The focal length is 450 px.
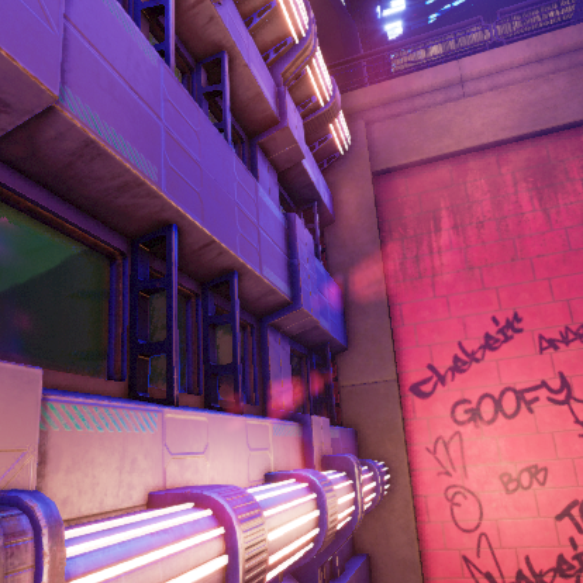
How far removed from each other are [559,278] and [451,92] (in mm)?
5478

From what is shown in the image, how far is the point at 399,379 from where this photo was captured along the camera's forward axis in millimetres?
9199

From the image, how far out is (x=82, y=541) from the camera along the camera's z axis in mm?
1822

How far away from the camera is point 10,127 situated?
2781 mm

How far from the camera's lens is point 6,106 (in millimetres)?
2670

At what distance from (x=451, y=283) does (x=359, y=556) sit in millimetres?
5780

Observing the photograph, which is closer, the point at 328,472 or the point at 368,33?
the point at 328,472

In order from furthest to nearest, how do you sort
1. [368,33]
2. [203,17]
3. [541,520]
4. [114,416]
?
1. [368,33]
2. [541,520]
3. [203,17]
4. [114,416]

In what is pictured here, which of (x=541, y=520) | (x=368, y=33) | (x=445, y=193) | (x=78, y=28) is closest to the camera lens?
(x=78, y=28)

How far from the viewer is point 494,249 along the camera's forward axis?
9370mm

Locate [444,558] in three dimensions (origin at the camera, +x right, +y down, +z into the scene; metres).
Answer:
(2.91, 5.08, 7.82)

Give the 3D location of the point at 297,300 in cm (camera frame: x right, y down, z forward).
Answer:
(11, 17, 644)

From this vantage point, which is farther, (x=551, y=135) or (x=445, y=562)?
(x=551, y=135)

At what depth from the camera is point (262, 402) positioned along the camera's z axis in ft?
20.0

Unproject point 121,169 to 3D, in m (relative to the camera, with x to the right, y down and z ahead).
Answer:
(-1.19, -0.84, 3.44)

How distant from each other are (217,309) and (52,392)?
3.07 meters

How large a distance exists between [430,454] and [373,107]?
868 cm

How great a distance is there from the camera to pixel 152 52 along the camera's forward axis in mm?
4113

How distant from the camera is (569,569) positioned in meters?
7.09

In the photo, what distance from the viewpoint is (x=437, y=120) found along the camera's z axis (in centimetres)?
1056

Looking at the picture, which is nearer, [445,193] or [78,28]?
[78,28]

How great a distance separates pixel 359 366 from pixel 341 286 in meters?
1.85

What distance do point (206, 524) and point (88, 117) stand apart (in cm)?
263
